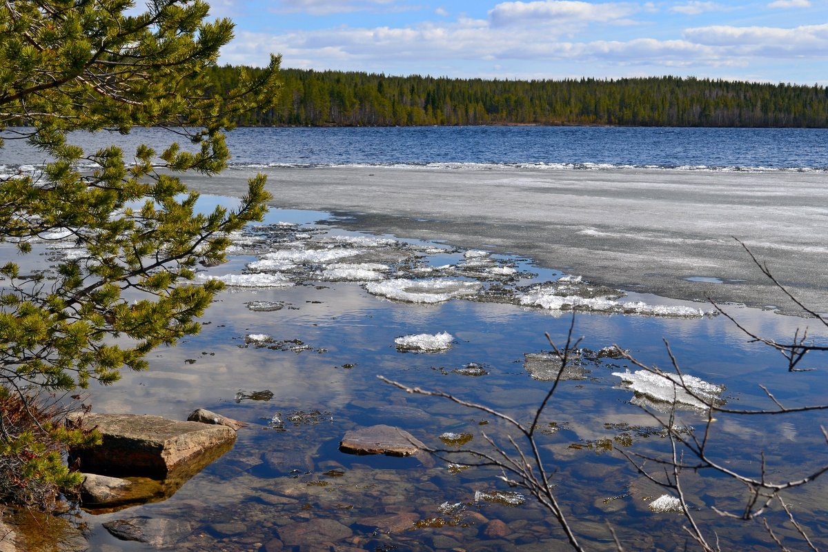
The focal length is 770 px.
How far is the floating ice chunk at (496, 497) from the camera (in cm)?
505.1
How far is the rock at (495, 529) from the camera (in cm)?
464.1
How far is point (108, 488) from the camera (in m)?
5.090
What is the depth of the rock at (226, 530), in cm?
462.1
